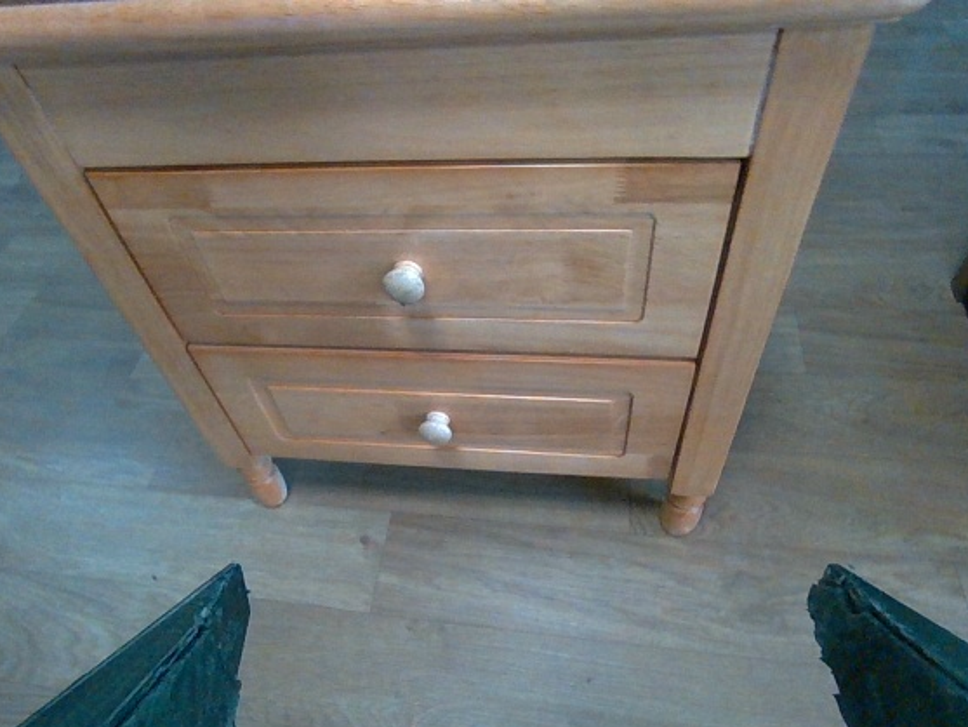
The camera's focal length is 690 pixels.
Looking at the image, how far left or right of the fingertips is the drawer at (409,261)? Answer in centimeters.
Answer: 4.0 cm left
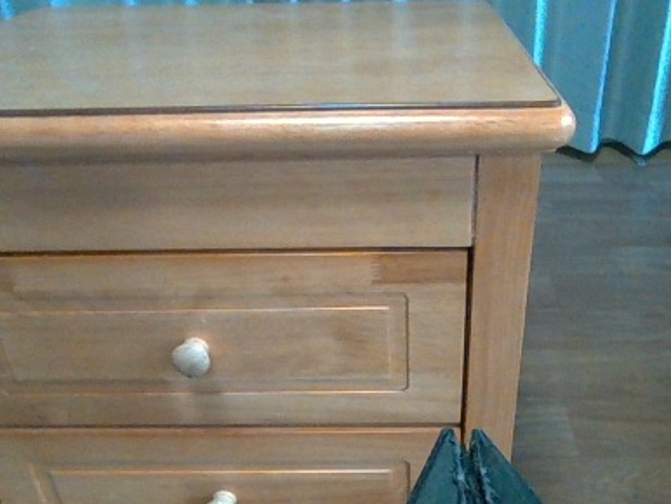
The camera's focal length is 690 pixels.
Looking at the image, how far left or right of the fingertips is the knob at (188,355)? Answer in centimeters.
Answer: 14.1 cm left
